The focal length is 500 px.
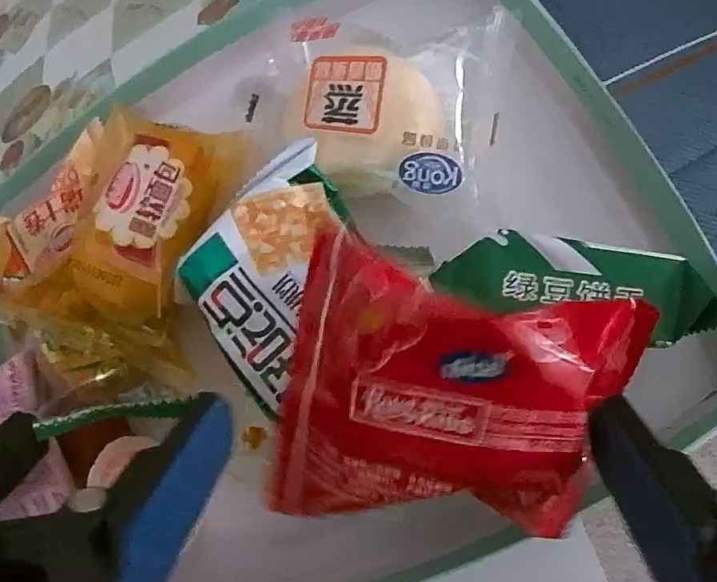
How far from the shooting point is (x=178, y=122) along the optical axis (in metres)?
0.22

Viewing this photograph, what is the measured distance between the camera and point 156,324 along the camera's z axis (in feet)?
0.50

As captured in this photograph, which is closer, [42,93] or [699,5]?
[699,5]

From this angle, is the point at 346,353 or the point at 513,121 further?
the point at 513,121

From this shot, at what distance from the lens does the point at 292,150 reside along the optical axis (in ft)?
0.48

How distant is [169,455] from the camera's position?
86mm

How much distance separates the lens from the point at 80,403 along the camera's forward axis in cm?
16.1

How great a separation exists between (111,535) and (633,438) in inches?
3.67

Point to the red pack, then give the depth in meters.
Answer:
(445, 392), 0.104 meters

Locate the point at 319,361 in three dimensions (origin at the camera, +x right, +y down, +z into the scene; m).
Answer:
(-0.009, 0.017, 0.118)

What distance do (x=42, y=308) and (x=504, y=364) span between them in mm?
172

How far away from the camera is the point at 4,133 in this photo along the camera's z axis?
0.889 ft

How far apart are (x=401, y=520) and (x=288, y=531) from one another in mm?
43

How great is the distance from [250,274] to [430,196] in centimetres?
5.8

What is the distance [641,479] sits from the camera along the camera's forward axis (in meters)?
0.07

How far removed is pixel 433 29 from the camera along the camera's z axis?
7.70 inches

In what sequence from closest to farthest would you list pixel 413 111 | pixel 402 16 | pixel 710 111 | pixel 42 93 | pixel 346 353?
1. pixel 346 353
2. pixel 413 111
3. pixel 710 111
4. pixel 402 16
5. pixel 42 93

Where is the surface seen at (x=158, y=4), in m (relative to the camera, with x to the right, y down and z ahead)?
(-0.130, -0.175, 0.253)
